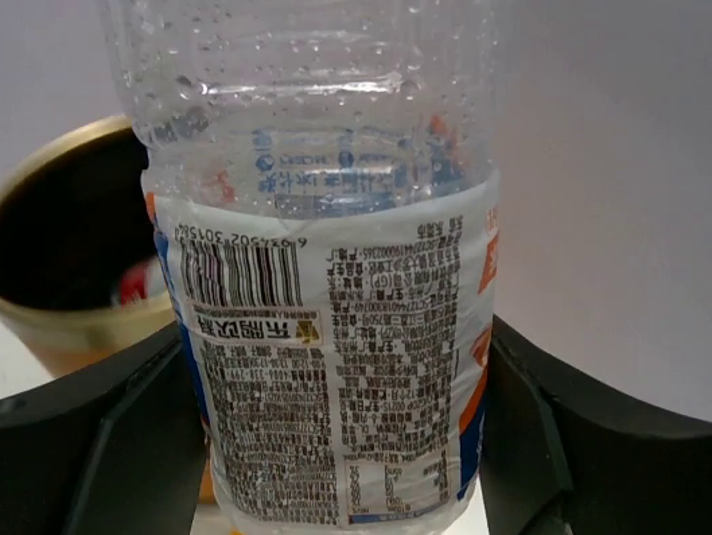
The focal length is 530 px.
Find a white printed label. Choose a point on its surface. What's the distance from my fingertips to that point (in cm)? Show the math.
Where the fingertips would meet: at (346, 312), depth ~ 14.9 cm
White printed label: at (339, 332), depth ~ 8.2 cm
Ahead = object depth - fingertip depth = 8.2 - 14.9 = -6.7 cm
Right of the fingertips ~ 0.2 cm
Down from the fingertips ~ -0.4 cm
Straight-line distance = sqrt(ahead**2 + right**2 + down**2) = sqrt((-6.7)**2 + 0.2**2 + (-0.4)**2) = 6.7 cm
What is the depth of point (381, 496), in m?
0.10
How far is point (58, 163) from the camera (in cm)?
41.9
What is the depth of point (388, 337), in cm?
8.3
